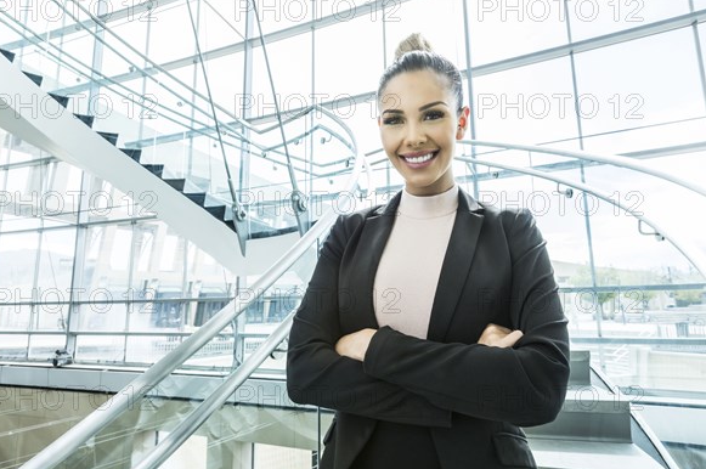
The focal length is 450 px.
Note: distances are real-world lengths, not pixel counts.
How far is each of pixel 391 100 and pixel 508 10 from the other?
6.83 m

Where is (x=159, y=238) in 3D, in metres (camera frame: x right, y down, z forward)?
(-3.69, 0.08, 8.63)

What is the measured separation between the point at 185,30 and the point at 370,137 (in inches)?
205

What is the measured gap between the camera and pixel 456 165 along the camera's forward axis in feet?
11.7

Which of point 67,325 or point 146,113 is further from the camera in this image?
point 67,325

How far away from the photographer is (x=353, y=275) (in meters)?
0.92

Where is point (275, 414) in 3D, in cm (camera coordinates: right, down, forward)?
(-48, 112, 281)

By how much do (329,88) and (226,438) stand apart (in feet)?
19.8

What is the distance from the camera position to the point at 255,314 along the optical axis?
120 inches

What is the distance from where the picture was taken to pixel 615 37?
19.4 ft

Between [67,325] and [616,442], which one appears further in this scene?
[67,325]

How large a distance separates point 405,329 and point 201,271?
26.1 feet

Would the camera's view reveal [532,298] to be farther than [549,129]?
No

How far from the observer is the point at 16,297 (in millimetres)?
9066

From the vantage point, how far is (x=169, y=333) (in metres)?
7.80

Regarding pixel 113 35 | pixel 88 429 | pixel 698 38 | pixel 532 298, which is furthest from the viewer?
pixel 698 38

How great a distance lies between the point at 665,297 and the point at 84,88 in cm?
508

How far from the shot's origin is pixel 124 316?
27.6 ft

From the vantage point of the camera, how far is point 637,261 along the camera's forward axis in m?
3.62

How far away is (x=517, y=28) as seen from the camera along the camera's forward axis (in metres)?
6.49

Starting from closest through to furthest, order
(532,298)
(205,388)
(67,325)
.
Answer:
(532,298), (205,388), (67,325)

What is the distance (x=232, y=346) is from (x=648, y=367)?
7.55 ft

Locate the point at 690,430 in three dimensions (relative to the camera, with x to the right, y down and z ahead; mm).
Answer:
(1318, 766, 1757)
